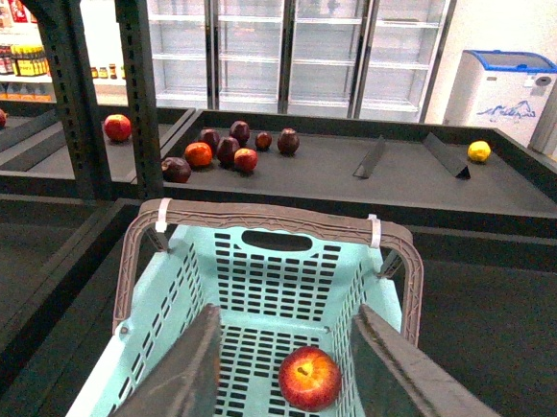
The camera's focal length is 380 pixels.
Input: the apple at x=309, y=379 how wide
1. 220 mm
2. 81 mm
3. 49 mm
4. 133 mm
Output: 2. 81 mm
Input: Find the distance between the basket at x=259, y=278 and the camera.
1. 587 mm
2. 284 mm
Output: 1. 587 mm
